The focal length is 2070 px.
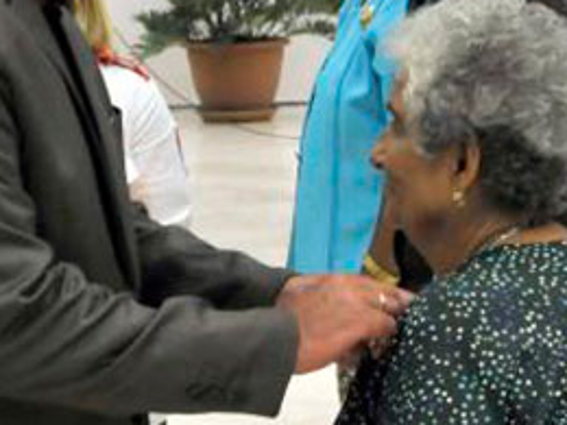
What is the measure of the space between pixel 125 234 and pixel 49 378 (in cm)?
30

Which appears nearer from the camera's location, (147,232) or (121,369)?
(121,369)

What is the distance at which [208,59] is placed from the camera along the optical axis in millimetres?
15952

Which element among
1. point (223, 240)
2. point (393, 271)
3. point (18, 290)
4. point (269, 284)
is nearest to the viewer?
point (18, 290)

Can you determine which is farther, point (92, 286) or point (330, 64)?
point (330, 64)

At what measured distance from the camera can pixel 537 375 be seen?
1.94m

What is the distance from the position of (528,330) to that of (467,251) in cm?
16

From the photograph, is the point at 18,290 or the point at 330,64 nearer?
the point at 18,290

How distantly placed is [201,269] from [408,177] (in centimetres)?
35

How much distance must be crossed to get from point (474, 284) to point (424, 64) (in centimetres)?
23

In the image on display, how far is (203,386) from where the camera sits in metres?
1.95

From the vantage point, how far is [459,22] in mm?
2061

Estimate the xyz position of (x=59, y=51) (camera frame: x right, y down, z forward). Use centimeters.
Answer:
(-22, -16, 209)

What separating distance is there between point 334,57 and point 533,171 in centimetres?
174

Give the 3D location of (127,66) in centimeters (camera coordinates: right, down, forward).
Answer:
(-29, -27, 391)

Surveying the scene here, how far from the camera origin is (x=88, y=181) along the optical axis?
205 centimetres

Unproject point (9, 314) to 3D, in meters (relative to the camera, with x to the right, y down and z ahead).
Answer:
(-0.24, 0.09, 1.85)

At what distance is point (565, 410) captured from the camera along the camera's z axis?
1.96 m

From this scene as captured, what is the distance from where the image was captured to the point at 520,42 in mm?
2044

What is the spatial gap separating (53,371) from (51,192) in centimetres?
20

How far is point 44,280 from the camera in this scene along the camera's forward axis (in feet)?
6.18

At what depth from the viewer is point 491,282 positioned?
200cm

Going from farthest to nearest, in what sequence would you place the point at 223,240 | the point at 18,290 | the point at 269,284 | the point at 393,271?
the point at 223,240 → the point at 393,271 → the point at 269,284 → the point at 18,290
